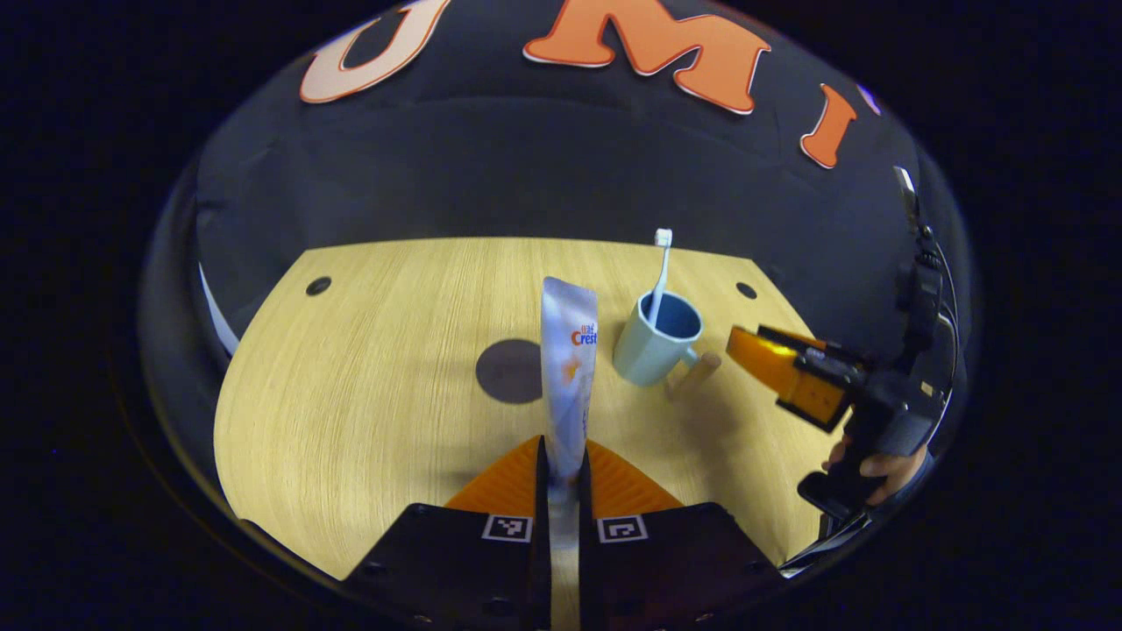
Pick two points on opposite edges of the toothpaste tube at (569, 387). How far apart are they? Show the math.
True span ≈ 1.9 cm
Edge pixels: (543, 387), (591, 388)
Apparent span = √((591 - 543)² + (388 - 387)²) = 48 px
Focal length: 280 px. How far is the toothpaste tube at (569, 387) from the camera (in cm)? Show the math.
Distance from the camera = focal length · true span / apparent span = 280 · 1.9 / 48 = 11.1 cm
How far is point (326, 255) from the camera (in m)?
0.41
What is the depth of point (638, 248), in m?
0.56
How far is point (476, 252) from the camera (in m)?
0.47
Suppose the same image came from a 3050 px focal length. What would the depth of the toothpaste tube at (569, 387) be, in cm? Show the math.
Distance from the camera = focal length · true span / apparent span = 3050 · 1.9 / 48 = 120.7 cm
